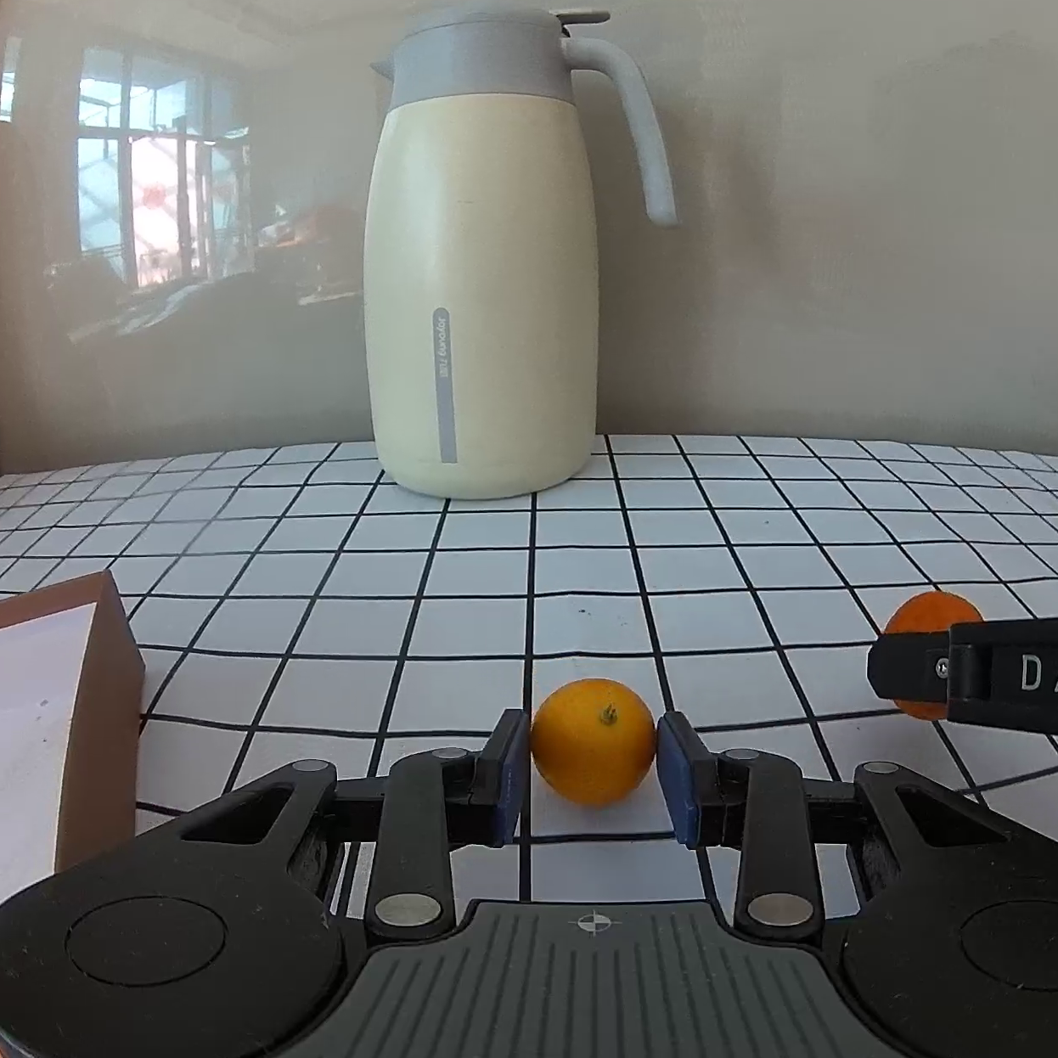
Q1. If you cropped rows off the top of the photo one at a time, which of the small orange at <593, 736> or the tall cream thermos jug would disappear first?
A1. the tall cream thermos jug

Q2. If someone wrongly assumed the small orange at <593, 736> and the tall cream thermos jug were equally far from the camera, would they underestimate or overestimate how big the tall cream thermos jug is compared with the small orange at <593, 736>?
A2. underestimate

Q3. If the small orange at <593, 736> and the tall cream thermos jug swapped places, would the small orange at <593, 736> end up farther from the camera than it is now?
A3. yes

